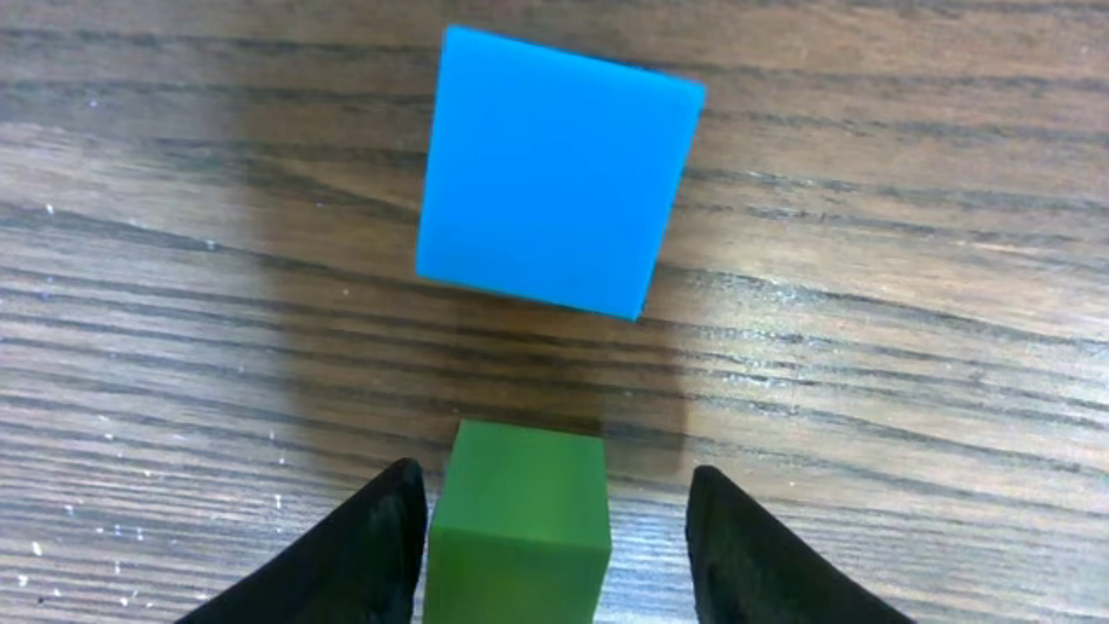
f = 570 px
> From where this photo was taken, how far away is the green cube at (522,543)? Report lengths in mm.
79 millimeters
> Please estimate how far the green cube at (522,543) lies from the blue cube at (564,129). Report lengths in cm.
5.5 centimeters
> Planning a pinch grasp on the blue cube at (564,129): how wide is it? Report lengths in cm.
2.6 centimeters
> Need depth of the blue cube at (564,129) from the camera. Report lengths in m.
0.057 meters
